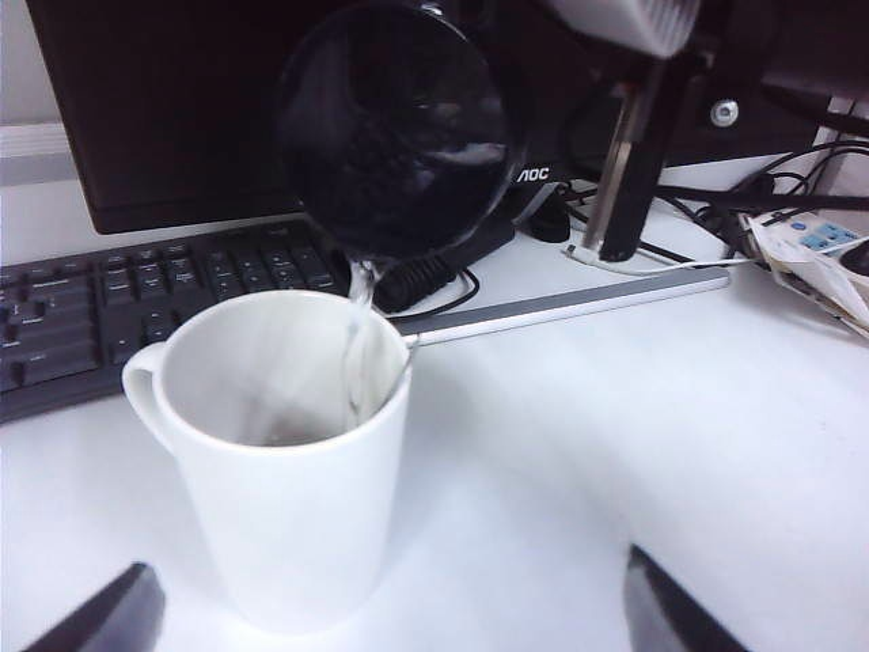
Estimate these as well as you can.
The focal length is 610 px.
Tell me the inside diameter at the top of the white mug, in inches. 3
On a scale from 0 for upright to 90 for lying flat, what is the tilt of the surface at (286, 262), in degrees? 89
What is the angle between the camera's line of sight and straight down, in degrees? 52
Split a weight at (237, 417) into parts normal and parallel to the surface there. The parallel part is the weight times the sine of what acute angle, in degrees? 82
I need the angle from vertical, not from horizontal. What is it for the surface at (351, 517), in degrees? 4
